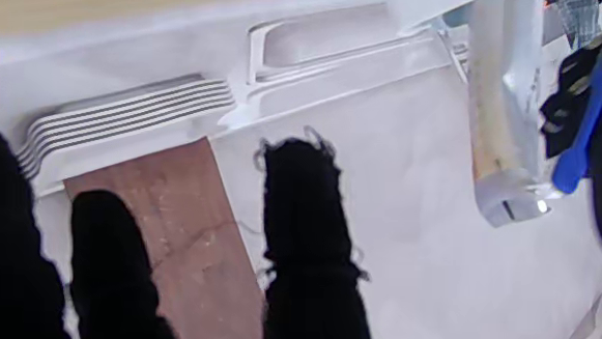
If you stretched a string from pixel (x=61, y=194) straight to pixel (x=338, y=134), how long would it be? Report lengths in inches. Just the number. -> 14.5
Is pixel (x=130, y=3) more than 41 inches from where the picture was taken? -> No.
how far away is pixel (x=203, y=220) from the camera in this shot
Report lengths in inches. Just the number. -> 23.8
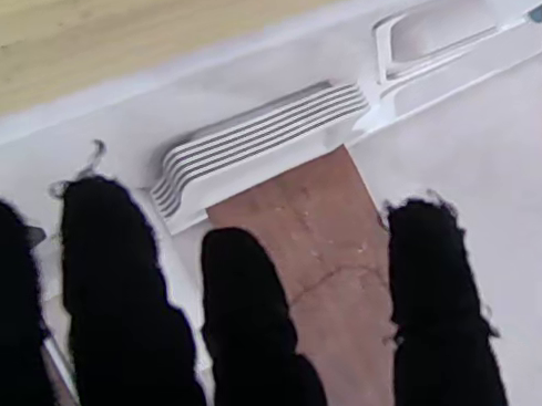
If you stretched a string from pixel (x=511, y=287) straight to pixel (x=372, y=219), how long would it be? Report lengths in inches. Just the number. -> 7.8
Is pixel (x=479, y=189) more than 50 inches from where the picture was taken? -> No.
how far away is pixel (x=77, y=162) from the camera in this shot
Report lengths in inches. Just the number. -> 22.1
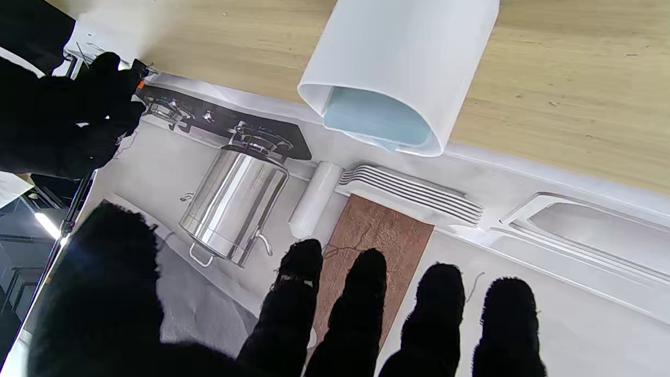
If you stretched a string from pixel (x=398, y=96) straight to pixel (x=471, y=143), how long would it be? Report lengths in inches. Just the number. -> 14.7
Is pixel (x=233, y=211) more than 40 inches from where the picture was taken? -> No.
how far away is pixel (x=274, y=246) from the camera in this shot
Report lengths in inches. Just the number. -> 25.0
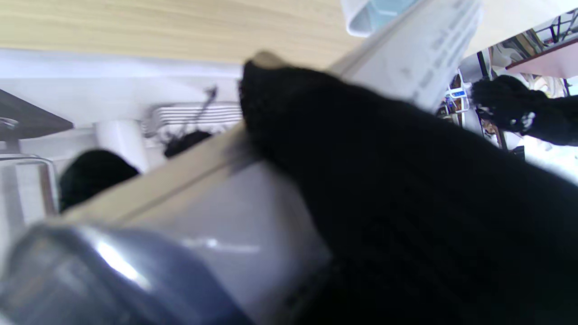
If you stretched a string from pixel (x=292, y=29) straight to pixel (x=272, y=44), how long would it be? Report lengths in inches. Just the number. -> 2.0
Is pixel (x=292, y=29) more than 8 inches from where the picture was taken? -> Yes.
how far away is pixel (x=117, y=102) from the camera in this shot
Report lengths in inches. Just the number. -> 16.1
